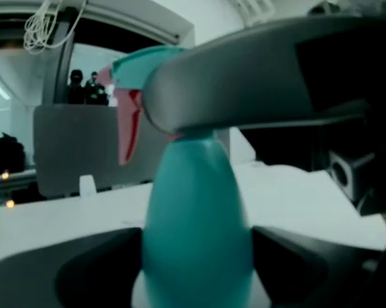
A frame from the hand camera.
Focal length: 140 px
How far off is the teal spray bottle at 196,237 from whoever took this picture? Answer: approximately 2.5 inches
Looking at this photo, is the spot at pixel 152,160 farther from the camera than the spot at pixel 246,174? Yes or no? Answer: no
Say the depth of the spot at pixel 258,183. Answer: approximately 16.3 inches
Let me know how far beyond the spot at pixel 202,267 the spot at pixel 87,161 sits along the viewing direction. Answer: approximately 10.9 inches
